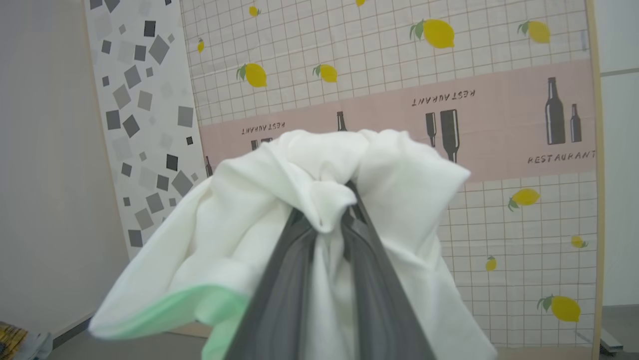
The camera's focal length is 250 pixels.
> Would the point at (x=209, y=137) be more than 1500 mm from the camera in this shot?
No.
> Estimate depth: the point at (x=223, y=105). (in mm) Number only.
924
> For this image, determine the depth of the point at (x=195, y=160). (in mm) Number only.
992
